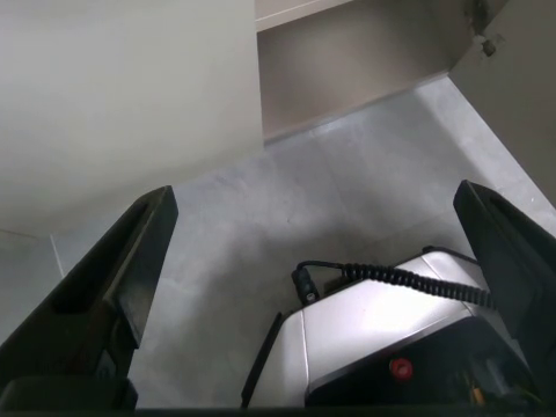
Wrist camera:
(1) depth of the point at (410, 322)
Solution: 0.479 metres.
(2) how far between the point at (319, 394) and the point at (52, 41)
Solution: 0.451 metres.
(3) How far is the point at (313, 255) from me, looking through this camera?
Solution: 0.737 metres.
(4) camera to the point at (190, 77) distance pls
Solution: 0.383 metres.
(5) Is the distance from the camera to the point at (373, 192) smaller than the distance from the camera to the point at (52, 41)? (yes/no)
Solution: No.
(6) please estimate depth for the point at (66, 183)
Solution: 0.499 metres.
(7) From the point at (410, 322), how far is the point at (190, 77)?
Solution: 0.393 metres.
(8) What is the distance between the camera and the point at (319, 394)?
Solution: 0.462 metres.
